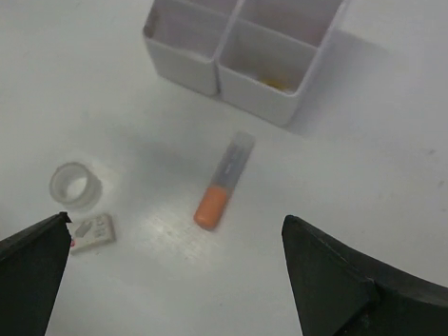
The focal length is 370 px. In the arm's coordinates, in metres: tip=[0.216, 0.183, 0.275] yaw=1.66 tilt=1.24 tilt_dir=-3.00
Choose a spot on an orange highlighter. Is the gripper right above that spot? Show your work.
Orange highlighter: at (221, 192)
Going straight down, the gripper lands at: (220, 284)
Error right in the picture ≈ 0.004 m
Error up in the picture ≈ 0.096 m
Picture right, in the arm's axes = (cos(yaw), sin(yaw)) = (cos(1.66), sin(1.66)) = (-0.089, 0.996)
Picture up, in the arm's axes = (-sin(yaw), cos(yaw)) = (-0.996, -0.089)
Move = error right · picture right + error up · picture up = 0.004 · (-0.089, 0.996) + 0.096 · (-0.996, -0.089) = (-0.096, -0.005) m
Target = tip + move = (0.216, 0.183) + (-0.096, -0.005) = (0.120, 0.178) m
Length of the move = √((-0.096)² + (-0.005)²) = 0.096 m
Lined up (within 0.02 m)? 0.096 ≥ 0.02, so no
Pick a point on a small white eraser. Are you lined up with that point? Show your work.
Small white eraser: at (93, 231)
Going straight down, the gripper lands at: (220, 284)
Error right in the picture ≈ -0.137 m
Error up in the picture ≈ 0.055 m
Picture right, in the arm's axes = (cos(yaw), sin(yaw)) = (cos(1.66), sin(1.66)) = (-0.089, 0.996)
Picture up, in the arm's axes = (-sin(yaw), cos(yaw)) = (-0.996, -0.089)
Move = error right · picture right + error up · picture up = -0.137 · (-0.089, 0.996) + 0.055 · (-0.996, -0.089) = (-0.043, -0.141) m
Target = tip + move = (0.216, 0.183) + (-0.043, -0.141) = (0.173, 0.042) m
Length of the move = √((-0.043)² + (-0.141)²) = 0.147 m
Lined up (within 0.02 m)? 0.147 ≥ 0.02, so no
